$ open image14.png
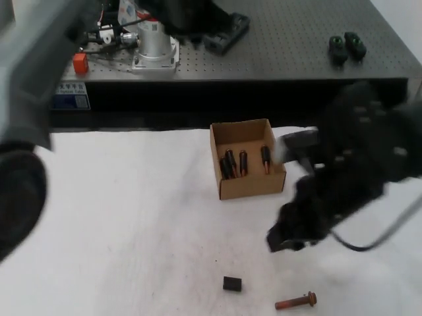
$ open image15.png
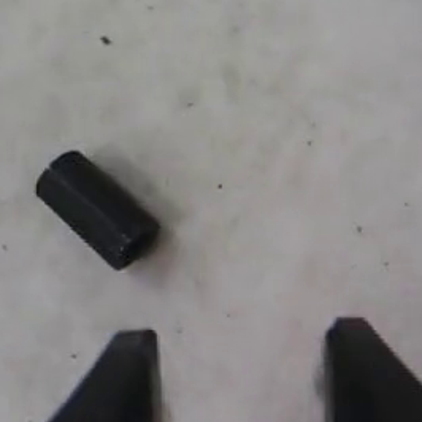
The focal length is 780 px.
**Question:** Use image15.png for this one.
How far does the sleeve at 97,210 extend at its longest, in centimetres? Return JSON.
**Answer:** {"answer_cm": 3.9}

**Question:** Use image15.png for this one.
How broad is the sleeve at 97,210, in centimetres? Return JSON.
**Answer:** {"answer_cm": 1.9}

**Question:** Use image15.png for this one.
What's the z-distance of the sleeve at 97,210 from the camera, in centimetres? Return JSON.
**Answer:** {"answer_cm": 22.7}

